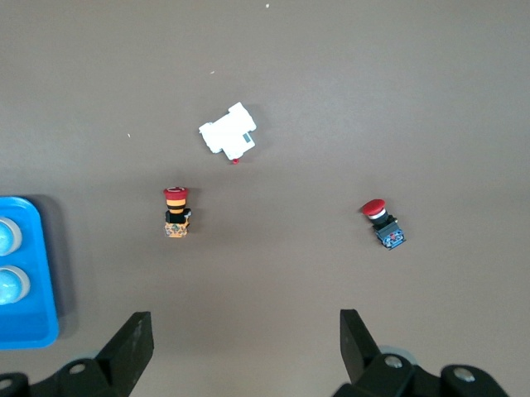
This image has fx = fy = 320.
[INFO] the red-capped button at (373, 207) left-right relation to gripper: right
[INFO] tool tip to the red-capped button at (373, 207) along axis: 34.6 cm
